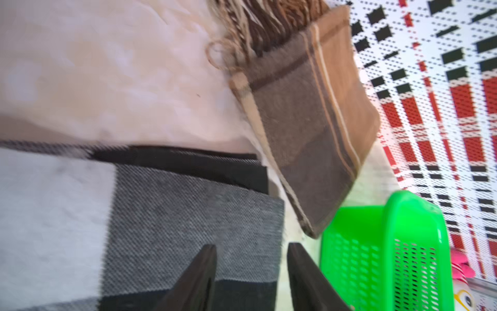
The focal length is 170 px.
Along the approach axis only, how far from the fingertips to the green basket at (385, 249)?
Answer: Roughly 5.3 centimetres
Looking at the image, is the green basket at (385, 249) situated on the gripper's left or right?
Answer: Right
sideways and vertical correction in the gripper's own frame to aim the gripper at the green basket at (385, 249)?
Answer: Right: 13.7 centimetres, then down: 7.3 centimetres
